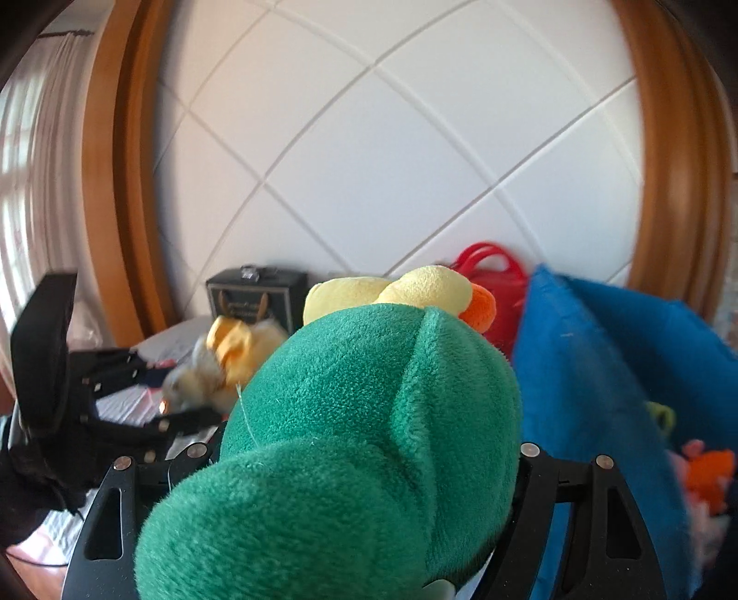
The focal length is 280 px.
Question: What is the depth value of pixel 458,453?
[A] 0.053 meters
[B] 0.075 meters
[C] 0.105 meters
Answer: A

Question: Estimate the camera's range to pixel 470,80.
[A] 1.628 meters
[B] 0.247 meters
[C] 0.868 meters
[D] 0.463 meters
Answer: D

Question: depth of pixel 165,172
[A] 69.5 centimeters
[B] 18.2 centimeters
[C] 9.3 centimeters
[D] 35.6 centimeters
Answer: A

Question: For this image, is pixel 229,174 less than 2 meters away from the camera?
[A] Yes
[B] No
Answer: A

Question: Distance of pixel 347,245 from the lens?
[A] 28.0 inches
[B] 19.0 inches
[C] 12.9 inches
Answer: A

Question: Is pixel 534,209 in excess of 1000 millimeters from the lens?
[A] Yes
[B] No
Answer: B

